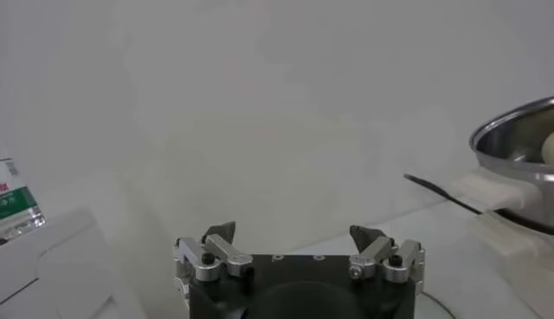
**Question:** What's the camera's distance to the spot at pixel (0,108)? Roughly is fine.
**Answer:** Roughly 25 inches.

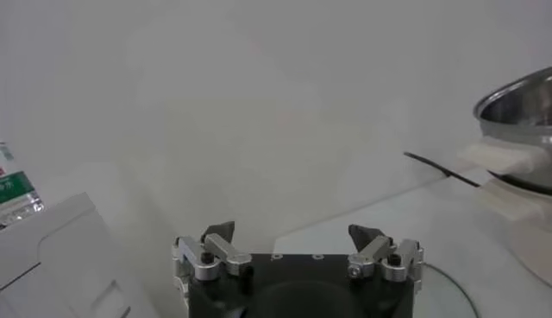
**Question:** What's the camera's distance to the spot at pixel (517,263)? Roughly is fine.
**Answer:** Roughly 16 inches.

